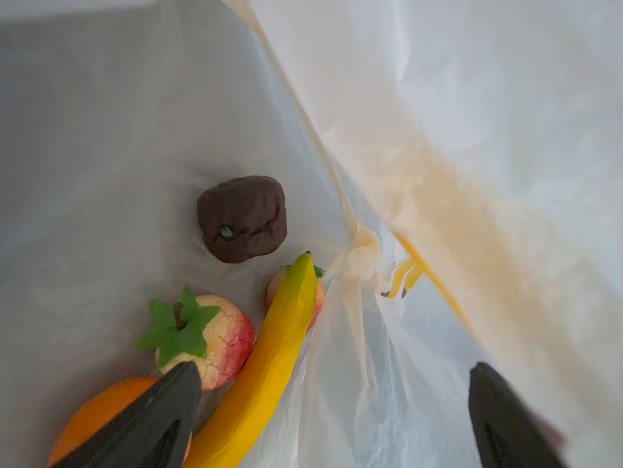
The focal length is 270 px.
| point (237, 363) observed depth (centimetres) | 16.1 |
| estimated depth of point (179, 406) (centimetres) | 8.7 |
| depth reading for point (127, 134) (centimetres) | 16.4 |
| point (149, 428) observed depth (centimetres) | 7.4 |
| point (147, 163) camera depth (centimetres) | 17.3 |
